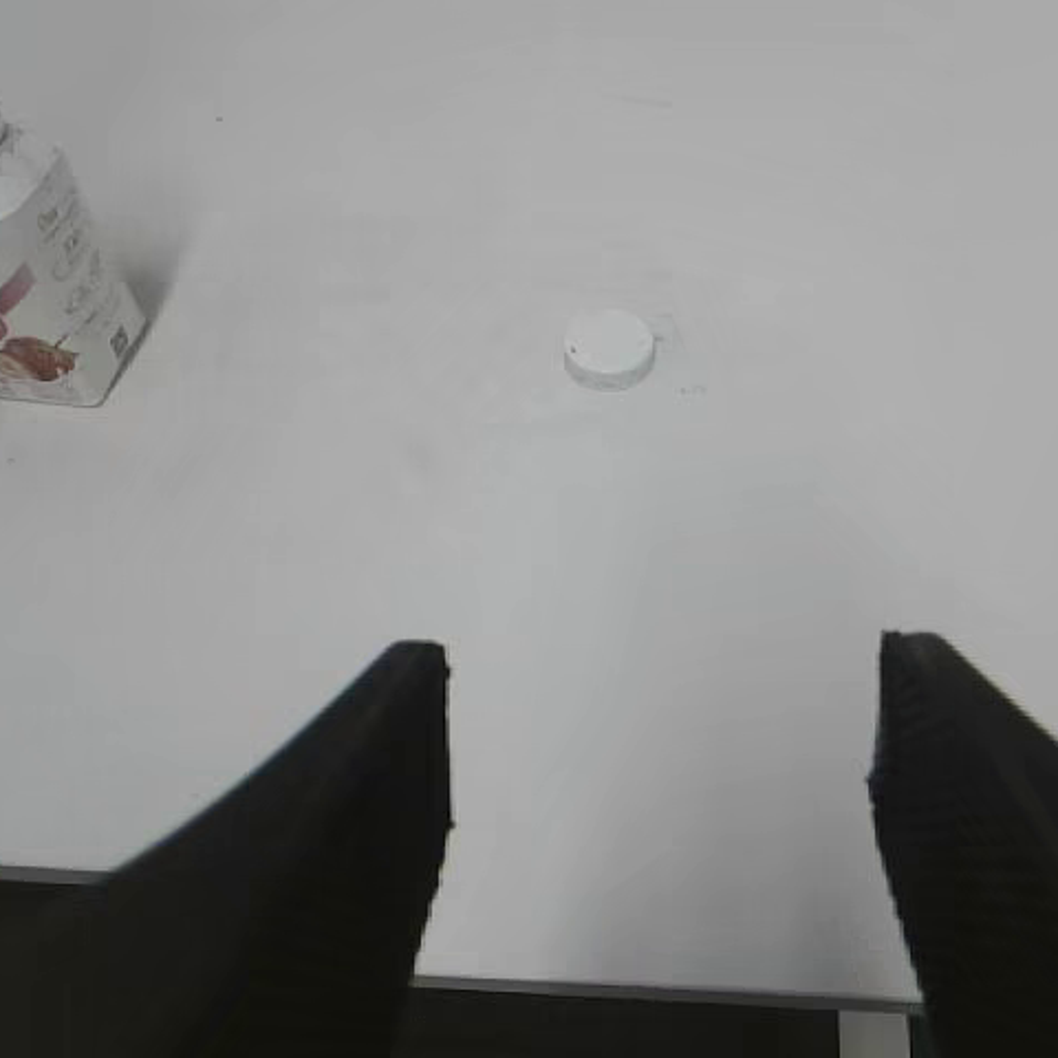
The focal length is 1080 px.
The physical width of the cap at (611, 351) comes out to 1.5 inches.
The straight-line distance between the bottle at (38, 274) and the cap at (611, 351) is 8.4 inches.
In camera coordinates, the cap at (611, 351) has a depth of 18.0 inches.
